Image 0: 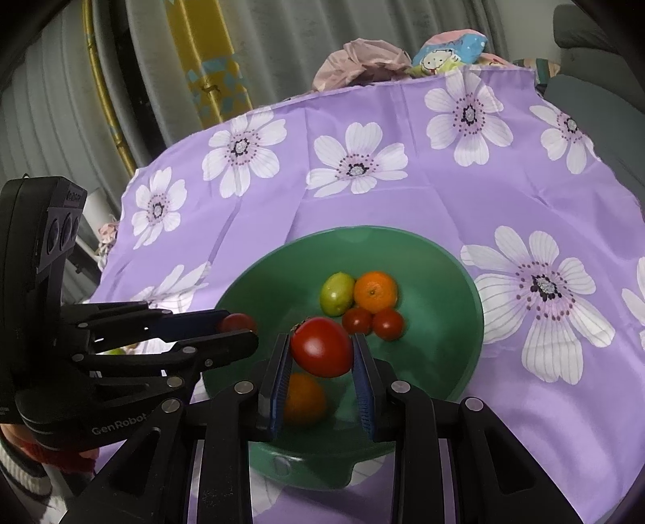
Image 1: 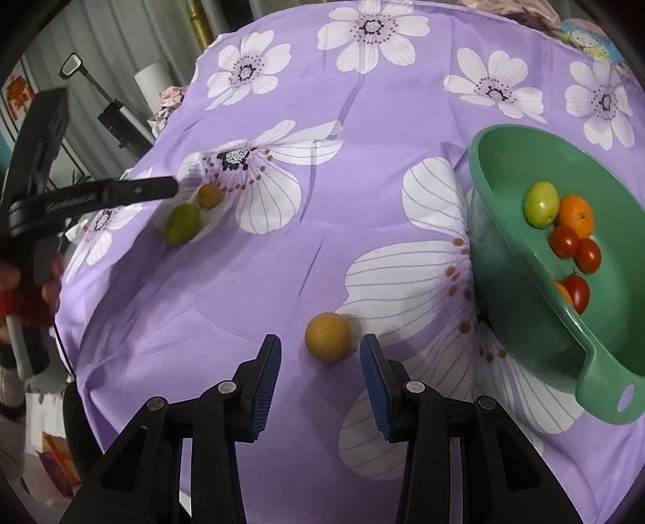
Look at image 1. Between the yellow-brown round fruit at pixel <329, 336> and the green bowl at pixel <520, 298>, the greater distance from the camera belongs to the yellow-brown round fruit.
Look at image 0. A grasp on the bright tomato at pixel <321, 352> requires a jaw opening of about 2.8 cm.
